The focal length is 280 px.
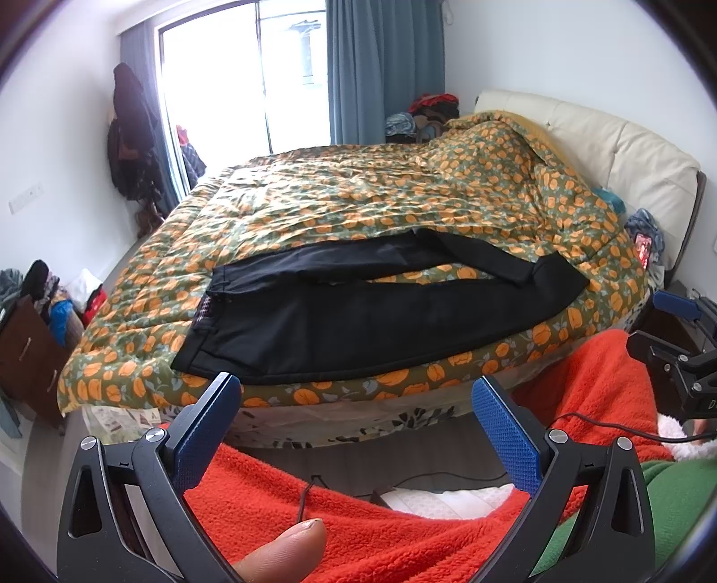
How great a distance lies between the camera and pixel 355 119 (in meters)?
2.172

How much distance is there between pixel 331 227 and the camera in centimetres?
78.2

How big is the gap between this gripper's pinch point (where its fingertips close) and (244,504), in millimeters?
204

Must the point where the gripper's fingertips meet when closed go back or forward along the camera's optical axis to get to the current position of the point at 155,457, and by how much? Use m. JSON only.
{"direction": "back", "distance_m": 0.076}

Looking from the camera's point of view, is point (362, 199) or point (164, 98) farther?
point (164, 98)

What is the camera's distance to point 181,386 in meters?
0.370

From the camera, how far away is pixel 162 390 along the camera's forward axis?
1.194 feet

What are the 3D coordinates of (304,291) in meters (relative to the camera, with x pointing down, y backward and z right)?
(-0.010, -0.532, -0.097)

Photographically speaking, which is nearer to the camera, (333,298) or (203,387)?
(203,387)

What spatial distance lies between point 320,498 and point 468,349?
1.059ft

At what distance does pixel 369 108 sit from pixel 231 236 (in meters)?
2.098

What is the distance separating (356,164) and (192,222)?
0.901 meters

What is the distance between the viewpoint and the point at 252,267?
0.637 metres

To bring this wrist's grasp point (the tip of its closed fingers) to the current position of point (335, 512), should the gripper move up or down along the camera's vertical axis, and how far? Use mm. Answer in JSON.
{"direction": "down", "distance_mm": 188}

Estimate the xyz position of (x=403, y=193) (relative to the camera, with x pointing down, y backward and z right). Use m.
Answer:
(-0.408, -1.038, 0.196)

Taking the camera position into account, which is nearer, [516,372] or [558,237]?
[516,372]

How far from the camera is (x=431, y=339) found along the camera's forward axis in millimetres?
442

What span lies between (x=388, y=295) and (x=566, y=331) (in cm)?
39.3

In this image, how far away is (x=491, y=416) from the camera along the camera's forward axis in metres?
0.093

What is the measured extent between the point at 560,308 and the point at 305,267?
55.6cm

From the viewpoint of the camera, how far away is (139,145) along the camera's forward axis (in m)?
1.599

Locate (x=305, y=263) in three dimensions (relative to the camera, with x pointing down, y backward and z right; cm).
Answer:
(-7.1, -59.9, -10.8)

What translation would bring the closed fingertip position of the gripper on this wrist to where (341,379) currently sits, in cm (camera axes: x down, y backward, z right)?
(8.8, -26.7, -2.0)

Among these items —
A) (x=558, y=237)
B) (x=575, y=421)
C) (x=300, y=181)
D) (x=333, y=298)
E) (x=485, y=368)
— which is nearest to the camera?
(x=575, y=421)

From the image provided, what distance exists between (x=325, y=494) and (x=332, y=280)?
408 millimetres

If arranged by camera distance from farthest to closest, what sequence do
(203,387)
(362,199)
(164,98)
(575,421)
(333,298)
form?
1. (164,98)
2. (362,199)
3. (333,298)
4. (203,387)
5. (575,421)

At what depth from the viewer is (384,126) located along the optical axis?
227.6 centimetres
